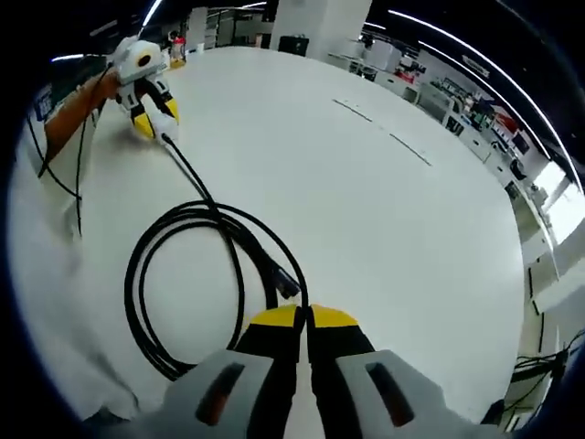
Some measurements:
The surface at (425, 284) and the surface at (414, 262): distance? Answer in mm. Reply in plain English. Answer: ~30 millimeters
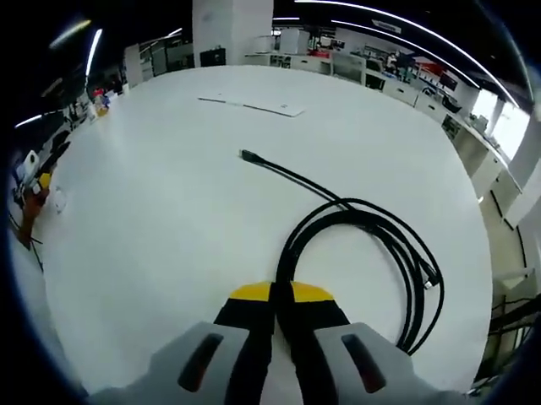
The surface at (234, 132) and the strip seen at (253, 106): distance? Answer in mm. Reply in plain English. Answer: ~124 millimeters
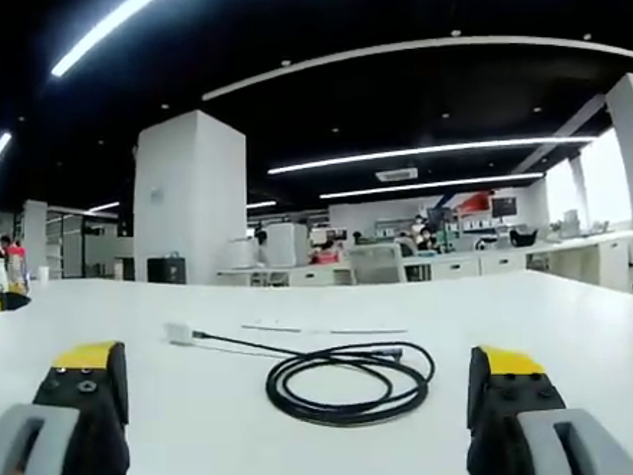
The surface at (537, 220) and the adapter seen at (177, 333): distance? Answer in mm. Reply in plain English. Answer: ~6836 millimeters
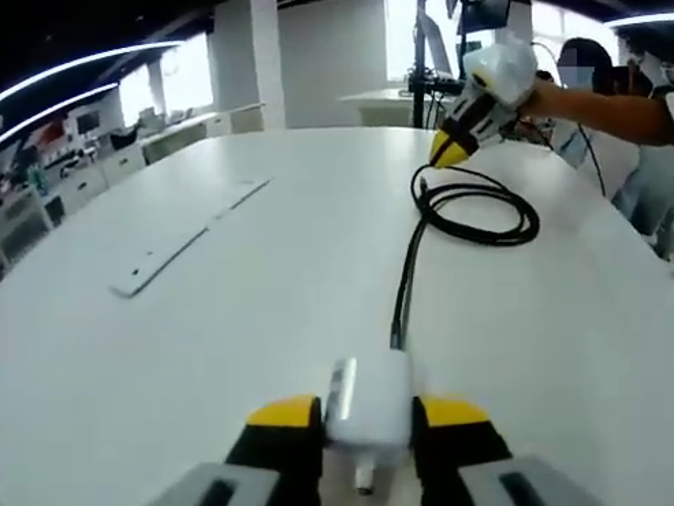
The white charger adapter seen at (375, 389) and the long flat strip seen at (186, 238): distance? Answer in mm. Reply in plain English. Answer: ~305 millimeters
